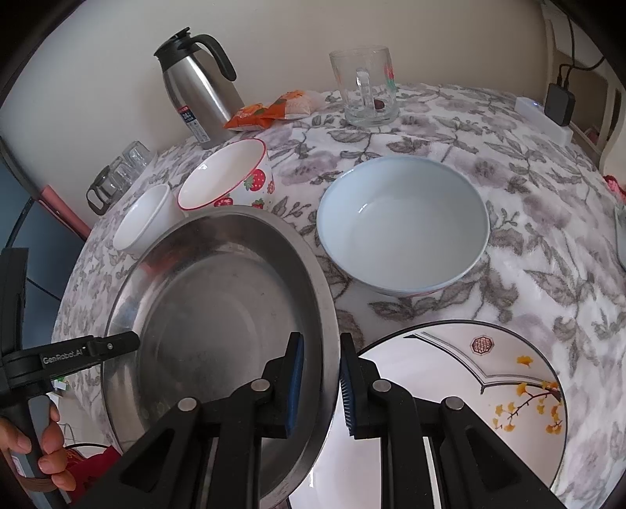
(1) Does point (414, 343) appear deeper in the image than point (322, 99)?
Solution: No
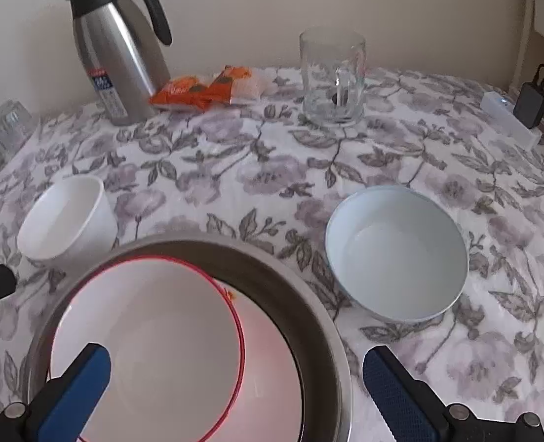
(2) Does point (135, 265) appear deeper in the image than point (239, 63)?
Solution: No
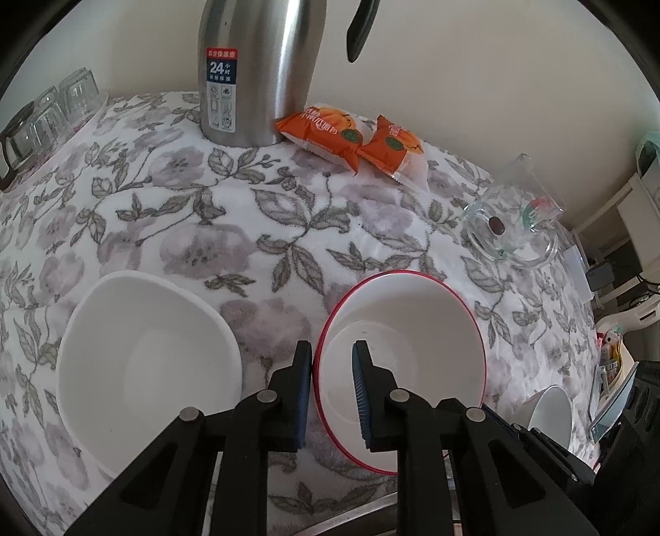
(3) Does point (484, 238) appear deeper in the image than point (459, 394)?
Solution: Yes
